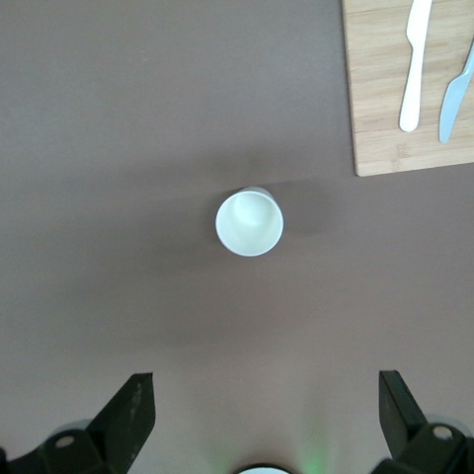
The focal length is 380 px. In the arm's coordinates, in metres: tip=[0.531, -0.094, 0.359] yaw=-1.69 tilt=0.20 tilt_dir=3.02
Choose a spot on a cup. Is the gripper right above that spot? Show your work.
Cup: pixel (248, 222)
Spot straight below the gripper: (279, 210)
Error right in the image ≈ -0.042 m
Error up in the image ≈ -0.028 m
Image right, in the arm's axes = (cos(yaw), sin(yaw)) = (cos(-1.69), sin(-1.69)) = (-0.119, -0.993)
Image up, in the arm's axes = (-sin(yaw), cos(yaw)) = (0.993, -0.119)
Move = error right · image right + error up · image up = -0.042 · (-0.119, -0.993) + (-0.028) · (0.993, -0.119) = (-0.023, 0.045) m
Goal = tip + move = (0.531, -0.094) + (-0.023, 0.045) = (0.508, -0.049) m
Distance to move = √((-0.023)² + 0.045²) = 0.051 m
Lined up (within 0.02 m)? 0.051 ≥ 0.02, so no
